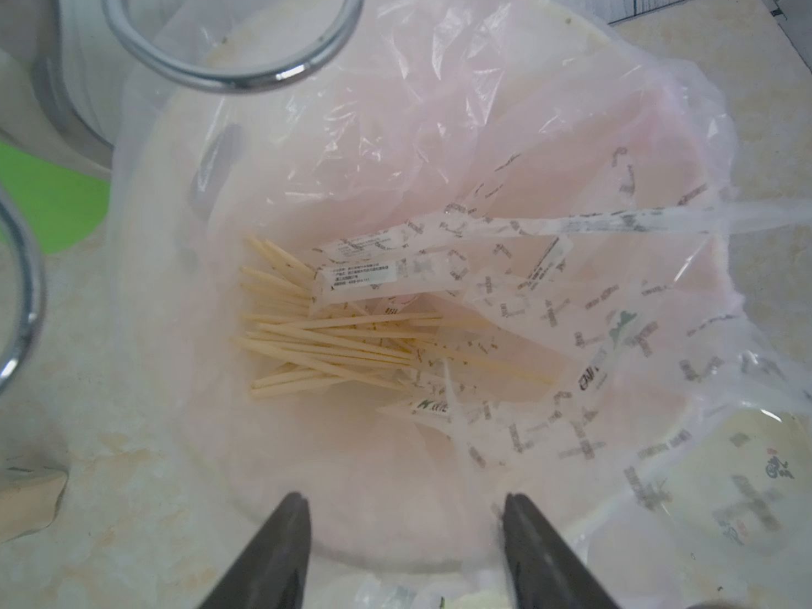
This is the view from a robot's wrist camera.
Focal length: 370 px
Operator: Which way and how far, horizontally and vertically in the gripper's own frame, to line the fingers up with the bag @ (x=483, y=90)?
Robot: 1.6 inches to the right; 3.6 inches up
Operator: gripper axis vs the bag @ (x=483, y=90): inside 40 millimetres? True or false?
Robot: false
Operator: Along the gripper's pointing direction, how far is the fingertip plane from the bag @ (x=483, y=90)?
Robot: 4.9 inches
